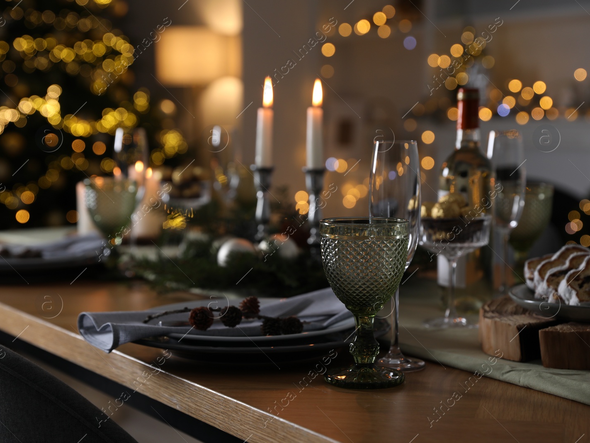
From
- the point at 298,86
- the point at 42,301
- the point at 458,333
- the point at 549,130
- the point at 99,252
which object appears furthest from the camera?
the point at 298,86

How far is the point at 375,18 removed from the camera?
3906 millimetres

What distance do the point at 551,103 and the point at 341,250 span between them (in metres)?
3.22

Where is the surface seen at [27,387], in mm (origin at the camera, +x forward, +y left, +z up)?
(530, 220, -136)

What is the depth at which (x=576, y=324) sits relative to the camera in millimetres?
666

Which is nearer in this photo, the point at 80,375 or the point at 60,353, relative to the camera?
the point at 60,353

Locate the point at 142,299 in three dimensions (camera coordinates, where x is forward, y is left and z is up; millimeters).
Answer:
(1014, 242, -122)

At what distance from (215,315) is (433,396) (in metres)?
0.30

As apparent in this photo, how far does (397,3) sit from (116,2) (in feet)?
5.88

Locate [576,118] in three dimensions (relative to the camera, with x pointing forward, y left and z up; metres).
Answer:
(3.25, -1.43, 0.52)

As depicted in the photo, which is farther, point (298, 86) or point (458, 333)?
point (298, 86)

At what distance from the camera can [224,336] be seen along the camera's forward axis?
68cm

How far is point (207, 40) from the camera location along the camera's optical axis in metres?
4.00

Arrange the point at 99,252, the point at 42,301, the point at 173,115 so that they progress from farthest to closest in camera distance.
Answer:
the point at 173,115 > the point at 99,252 > the point at 42,301

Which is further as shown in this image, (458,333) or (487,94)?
(487,94)

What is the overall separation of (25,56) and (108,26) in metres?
0.62

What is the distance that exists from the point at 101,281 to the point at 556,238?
115cm

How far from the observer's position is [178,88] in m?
4.81

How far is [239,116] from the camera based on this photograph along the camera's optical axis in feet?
13.8

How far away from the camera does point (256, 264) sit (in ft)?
3.31

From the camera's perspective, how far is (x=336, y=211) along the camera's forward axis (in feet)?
13.2

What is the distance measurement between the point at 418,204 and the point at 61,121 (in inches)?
131

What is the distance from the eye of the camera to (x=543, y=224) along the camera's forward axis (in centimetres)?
105
